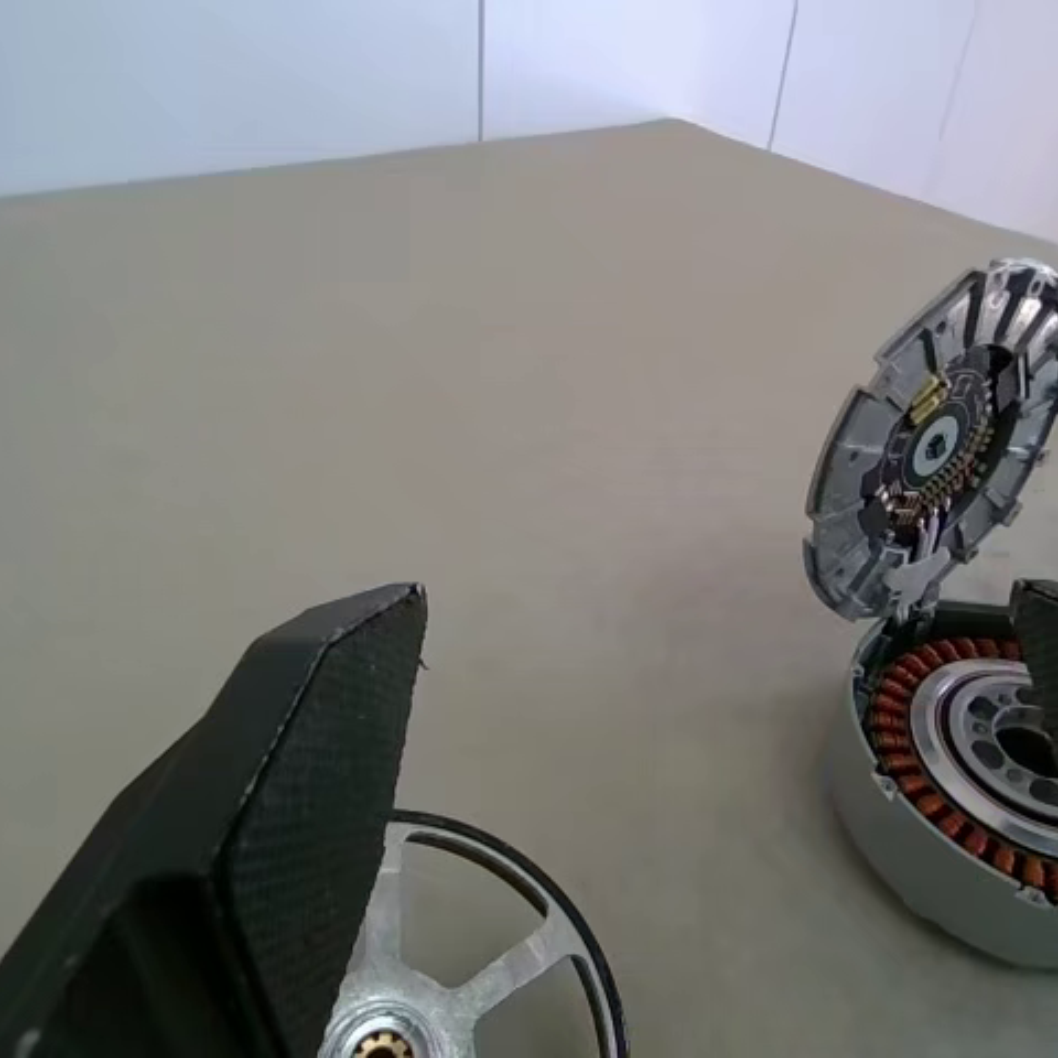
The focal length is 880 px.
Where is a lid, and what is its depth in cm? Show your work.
Position in the image: (933, 452)
Edge pixels: (851, 618), (1030, 260)
Span in pixels = √((1030 - 851)² + (618 - 260)²) = 400 px
True span ≈ 8.0 cm
Depth = focal length · true span / span in pixels = 880 · 8.0 / 400 = 17.6 cm
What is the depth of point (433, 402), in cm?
31.9
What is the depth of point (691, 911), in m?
0.170
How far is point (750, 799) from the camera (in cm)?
19.3
